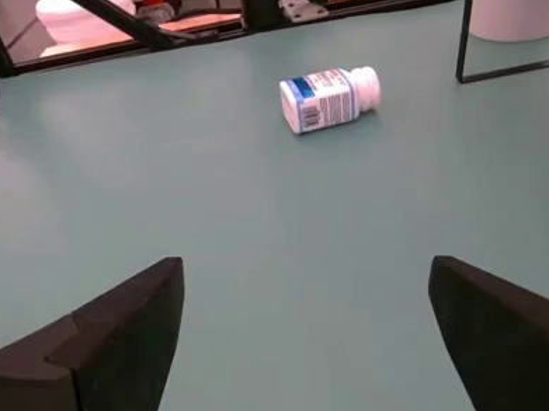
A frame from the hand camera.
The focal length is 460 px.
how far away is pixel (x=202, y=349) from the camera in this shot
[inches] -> 10.0
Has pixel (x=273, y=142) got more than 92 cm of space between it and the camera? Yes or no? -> No.
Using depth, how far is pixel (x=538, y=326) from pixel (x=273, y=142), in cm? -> 34.5
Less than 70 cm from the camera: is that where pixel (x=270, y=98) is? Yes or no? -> Yes.
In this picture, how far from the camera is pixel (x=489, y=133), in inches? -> 14.6
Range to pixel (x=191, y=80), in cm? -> 52.3
